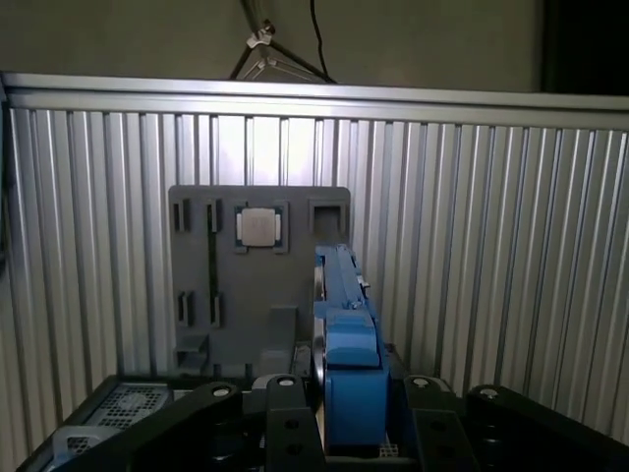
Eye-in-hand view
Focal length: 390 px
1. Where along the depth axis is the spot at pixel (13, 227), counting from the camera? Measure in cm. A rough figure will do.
Depth: 45 cm.
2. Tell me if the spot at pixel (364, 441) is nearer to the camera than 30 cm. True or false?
true
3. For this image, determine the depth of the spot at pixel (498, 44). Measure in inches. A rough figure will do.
About 46 in.
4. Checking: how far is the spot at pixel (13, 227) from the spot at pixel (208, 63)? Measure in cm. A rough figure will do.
approx 87 cm
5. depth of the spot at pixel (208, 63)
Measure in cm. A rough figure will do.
I'd estimate 115 cm.
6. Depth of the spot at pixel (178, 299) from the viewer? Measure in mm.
Estimated at 441 mm.
